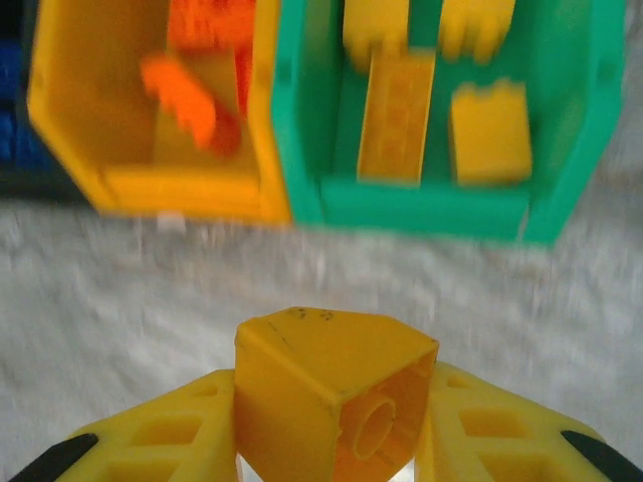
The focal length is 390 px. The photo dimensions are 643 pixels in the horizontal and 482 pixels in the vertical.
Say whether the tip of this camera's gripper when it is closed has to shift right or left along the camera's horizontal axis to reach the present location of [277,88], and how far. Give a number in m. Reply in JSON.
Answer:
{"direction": "left", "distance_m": 0.019}

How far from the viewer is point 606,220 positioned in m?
0.194

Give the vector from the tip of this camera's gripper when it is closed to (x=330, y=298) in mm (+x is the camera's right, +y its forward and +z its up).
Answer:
(3, 133, 2)

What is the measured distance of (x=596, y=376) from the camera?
19.2 cm

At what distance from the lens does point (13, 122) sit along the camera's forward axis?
0.830 feet

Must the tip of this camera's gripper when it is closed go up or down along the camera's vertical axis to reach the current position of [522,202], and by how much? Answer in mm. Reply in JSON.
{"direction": "up", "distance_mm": 52}

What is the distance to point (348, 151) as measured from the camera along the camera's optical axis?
0.725 ft

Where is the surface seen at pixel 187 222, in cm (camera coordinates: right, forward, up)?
(-8.7, 25.1, 1.2)

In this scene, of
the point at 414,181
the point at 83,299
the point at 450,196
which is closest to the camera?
the point at 450,196

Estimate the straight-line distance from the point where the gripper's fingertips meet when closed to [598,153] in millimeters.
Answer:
123

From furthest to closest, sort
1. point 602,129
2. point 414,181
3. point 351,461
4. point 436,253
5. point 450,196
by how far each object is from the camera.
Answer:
point 436,253 > point 414,181 > point 450,196 > point 602,129 > point 351,461

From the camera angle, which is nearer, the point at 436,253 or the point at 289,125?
the point at 289,125

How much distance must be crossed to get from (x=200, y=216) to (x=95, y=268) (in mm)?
108

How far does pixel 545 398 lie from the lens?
197 mm

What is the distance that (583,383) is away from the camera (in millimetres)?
193

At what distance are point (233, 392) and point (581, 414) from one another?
7.61 inches

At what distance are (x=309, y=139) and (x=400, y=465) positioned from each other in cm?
13.2

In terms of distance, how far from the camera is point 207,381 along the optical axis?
83 millimetres

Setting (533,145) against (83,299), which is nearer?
(533,145)

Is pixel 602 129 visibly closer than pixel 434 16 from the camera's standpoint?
Yes

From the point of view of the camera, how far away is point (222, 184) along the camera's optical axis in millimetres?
196

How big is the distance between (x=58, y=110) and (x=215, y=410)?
7.23 inches

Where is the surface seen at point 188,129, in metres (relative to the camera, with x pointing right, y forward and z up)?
(-0.074, 0.216, 0.062)

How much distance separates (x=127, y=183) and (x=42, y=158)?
90 millimetres

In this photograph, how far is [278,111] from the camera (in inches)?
5.99

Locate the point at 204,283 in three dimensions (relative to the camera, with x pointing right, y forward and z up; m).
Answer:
(-0.074, 0.246, -0.026)

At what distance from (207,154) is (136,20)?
0.282 feet
